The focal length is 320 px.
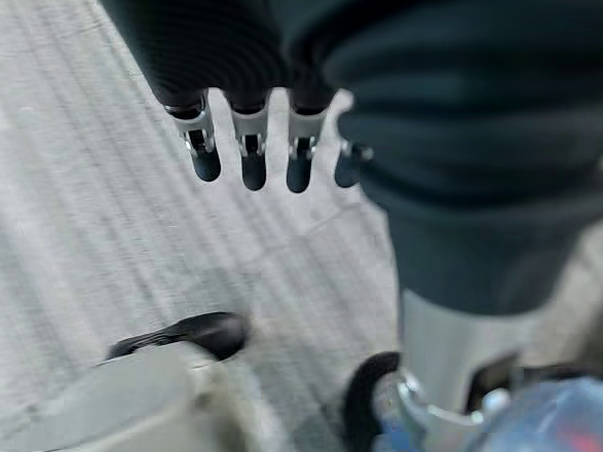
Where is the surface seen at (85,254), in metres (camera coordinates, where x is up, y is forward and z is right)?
(-0.038, 0.427, -0.287)

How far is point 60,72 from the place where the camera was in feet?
1.519

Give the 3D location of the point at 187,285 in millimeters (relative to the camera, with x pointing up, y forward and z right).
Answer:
(-82, 439, -157)

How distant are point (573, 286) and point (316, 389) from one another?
488 mm

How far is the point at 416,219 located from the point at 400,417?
0.425 ft

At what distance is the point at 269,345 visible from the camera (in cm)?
44.3

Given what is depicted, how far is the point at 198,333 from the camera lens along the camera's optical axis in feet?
1.328

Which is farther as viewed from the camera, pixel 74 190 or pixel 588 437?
pixel 74 190

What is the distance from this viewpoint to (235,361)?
16.97 inches

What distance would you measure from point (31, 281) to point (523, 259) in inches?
20.83

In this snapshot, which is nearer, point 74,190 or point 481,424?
point 481,424

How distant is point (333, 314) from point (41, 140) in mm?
473

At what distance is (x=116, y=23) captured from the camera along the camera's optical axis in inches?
2.67

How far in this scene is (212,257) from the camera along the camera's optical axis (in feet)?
1.484

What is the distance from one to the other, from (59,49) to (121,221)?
10.56 inches

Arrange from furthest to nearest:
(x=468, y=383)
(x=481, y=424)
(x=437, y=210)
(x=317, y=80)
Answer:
(x=481, y=424) > (x=468, y=383) > (x=317, y=80) > (x=437, y=210)

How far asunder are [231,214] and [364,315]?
249 mm

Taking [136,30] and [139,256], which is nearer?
[136,30]

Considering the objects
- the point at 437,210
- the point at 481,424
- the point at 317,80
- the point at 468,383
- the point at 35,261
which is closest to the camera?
the point at 437,210

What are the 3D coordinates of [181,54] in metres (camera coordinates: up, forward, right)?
(0.039, 0.074, -0.027)

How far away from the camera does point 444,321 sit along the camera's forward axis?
2.50 inches

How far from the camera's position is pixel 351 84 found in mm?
61

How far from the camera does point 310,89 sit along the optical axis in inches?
3.79
